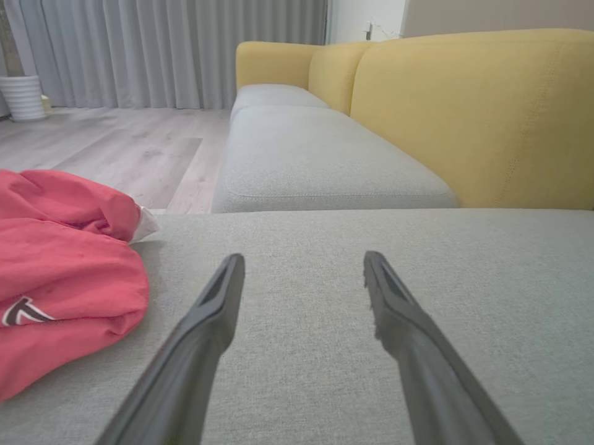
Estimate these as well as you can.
Estimate the distance that separates the spot at (397, 200) and the spot at (219, 292). Give it in feet. A rough figure will do.
2
depth check: the spot at (397, 200) beyond the spot at (135, 146)? Reply YES or NO.
NO
What distance separates the spot at (391, 15) from the spot at (135, 146) (feet)? A rough figure will do.
6
In terms of distance from the camera, does the spot at (438, 29) exceed the spot at (391, 15)? Reply YES or NO.
NO
Of the spot at (219, 292) and the spot at (138, 74), which sits deeper in the scene?
spot at (138, 74)
Range to the spot at (387, 27) (feet)? A rough figure will do.
6
Can you measure the spot at (438, 29) to the spot at (387, 27) (feet)? A rough figure will do.
2
